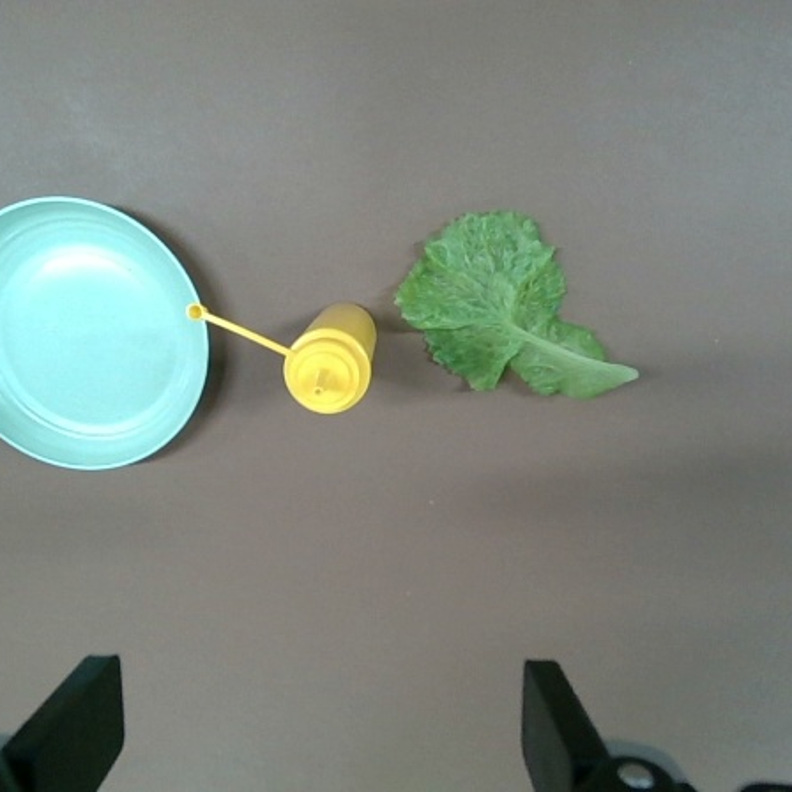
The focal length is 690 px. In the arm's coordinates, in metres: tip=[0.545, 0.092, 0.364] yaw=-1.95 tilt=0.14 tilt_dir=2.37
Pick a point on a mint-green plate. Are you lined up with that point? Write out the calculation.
Mint-green plate: at (76, 354)
Spot straight below the gripper: (380, 387)
Offset right in the image ≈ -0.230 m
Offset up in the image ≈ 0.028 m
Image right, in the arm's axes = (cos(yaw), sin(yaw)) = (cos(-1.95), sin(-1.95)) = (-0.370, -0.929)
Image up, in the arm's axes = (-sin(yaw), cos(yaw)) = (0.929, -0.370)
Move = offset right × image right + offset up × image up = -0.230 × (-0.370, -0.929) + 0.028 × (0.929, -0.370) = (0.111, 0.203) m
Target = tip + move = (0.545, 0.092) + (0.111, 0.203) = (0.656, 0.295) m
Length of the move = √(0.111² + 0.203²) = 0.231 m
Lined up (within 0.02 m)? 0.231 ≥ 0.02, so no
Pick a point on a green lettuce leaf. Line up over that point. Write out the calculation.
Green lettuce leaf: at (485, 290)
Spot straight below the gripper: (380, 387)
Offset right in the image ≈ 0.075 m
Offset up in the image ≈ 0.073 m
Image right, in the arm's axes = (cos(yaw), sin(yaw)) = (cos(-1.95), sin(-1.95)) = (-0.370, -0.929)
Image up, in the arm's axes = (-sin(yaw), cos(yaw)) = (0.929, -0.370)
Move = offset right × image right + offset up × image up = 0.075 × (-0.370, -0.929) + 0.073 × (0.929, -0.370) = (0.040, -0.097) m
Target = tip + move = (0.545, 0.092) + (0.040, -0.097) = (0.585, -0.005) m
Length of the move = √(0.040² + (-0.097)²) = 0.105 m
Lined up already (within 0.02 m)? 0.105 ≥ 0.02, so no
